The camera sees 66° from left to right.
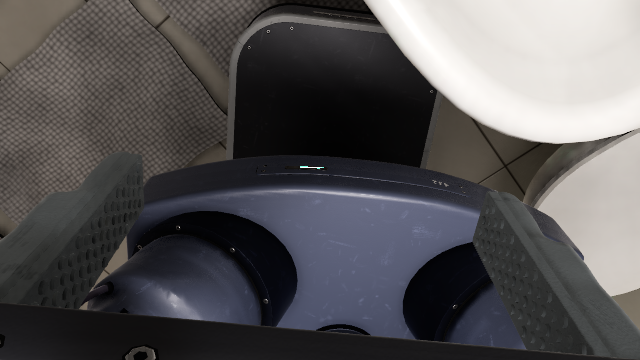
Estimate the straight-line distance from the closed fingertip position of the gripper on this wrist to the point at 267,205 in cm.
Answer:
31.2

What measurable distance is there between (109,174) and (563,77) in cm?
50.8

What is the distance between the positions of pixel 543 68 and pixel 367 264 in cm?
28.1

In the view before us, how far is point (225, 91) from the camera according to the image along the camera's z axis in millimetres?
1357

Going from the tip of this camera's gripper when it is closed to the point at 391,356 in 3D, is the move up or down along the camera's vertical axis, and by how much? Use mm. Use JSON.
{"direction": "down", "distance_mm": 20}

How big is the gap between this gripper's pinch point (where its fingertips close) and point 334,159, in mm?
363

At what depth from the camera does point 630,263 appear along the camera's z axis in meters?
1.066

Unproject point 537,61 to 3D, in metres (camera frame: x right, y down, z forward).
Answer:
(0.235, -0.128, 0.534)

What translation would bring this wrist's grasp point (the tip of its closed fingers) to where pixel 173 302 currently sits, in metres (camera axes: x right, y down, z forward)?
(-0.114, 0.090, 0.228)

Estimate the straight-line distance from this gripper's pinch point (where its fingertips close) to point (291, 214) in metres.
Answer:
0.315

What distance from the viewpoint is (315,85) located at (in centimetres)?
109.3

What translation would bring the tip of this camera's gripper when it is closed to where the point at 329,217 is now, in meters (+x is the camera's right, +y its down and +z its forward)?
(0.011, 0.030, 0.314)

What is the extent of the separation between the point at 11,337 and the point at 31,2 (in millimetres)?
1453

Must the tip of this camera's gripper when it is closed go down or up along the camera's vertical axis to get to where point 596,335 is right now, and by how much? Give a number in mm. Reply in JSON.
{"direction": "down", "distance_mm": 26}

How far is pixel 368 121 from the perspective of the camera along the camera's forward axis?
1.129 m

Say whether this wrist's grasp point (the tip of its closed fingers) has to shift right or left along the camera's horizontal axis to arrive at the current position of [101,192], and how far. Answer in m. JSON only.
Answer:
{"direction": "left", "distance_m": 0.056}

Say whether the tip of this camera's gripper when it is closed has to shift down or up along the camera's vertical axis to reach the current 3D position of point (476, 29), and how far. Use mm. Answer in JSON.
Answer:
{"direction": "up", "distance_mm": 164}

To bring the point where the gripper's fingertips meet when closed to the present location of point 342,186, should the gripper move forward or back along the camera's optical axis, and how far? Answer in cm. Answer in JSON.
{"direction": "forward", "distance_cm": 30.6}

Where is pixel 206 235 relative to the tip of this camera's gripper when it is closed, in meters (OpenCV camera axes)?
(-0.101, 0.044, 0.285)

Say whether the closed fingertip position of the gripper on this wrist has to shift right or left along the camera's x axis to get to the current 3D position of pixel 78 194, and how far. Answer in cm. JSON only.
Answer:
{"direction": "left", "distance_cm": 6.0}
